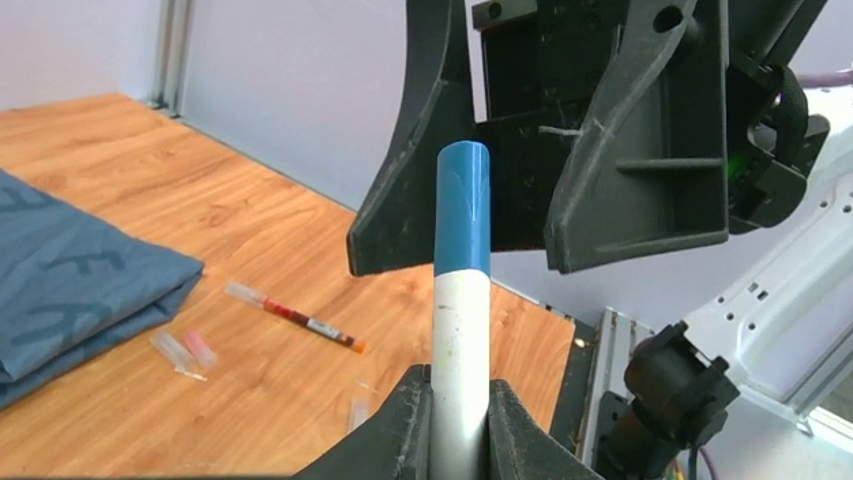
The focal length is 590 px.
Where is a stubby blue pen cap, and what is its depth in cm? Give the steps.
Location: (463, 157)
Opposite edges: (436, 207), (489, 207)
Size in pixels = 489 - 436 = 53 px
True size ≈ 1.2 cm
Depth = focal length · true size / size in pixels = 590 · 1.2 / 53 = 13.4 cm
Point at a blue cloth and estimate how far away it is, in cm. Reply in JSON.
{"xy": [18, 285], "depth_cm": 42.8}
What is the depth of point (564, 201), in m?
0.130
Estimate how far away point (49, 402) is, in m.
0.400
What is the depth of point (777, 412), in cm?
79.0
